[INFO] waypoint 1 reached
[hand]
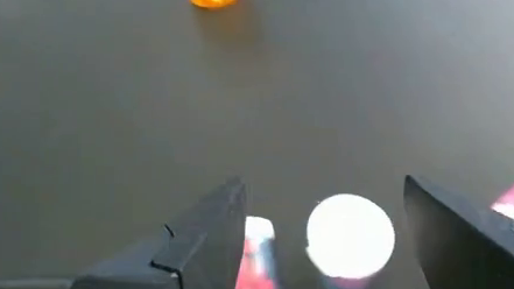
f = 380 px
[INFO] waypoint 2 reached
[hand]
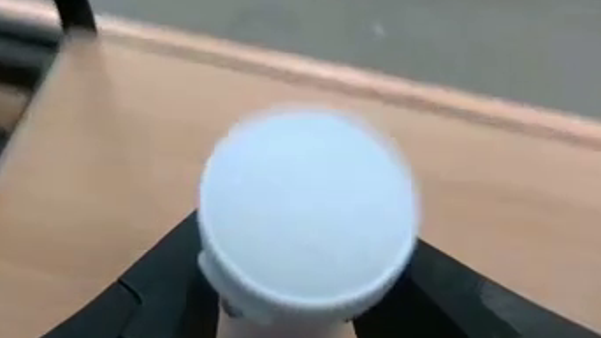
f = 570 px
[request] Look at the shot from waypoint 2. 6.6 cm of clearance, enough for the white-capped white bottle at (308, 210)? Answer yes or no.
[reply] yes
